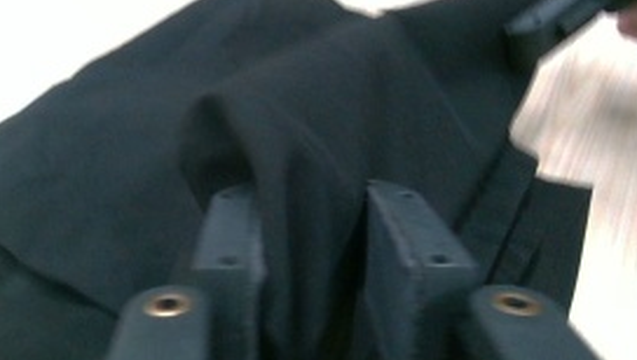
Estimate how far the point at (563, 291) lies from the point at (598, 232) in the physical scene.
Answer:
I'd say 5.5cm.
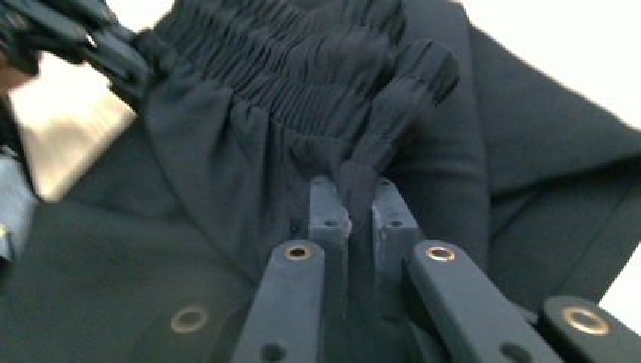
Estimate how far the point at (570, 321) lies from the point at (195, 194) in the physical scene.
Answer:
I'd say 15.4cm.
